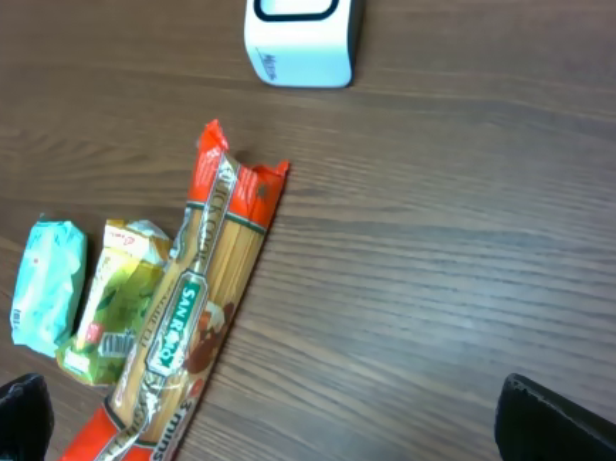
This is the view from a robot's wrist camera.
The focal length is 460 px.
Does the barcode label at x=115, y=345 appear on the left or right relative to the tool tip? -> Left.
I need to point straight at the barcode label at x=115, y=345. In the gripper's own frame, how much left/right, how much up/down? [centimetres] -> 12.8 centimetres left / 16.9 centimetres down.
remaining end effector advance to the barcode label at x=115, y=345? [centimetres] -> Approx. 22.8 centimetres.
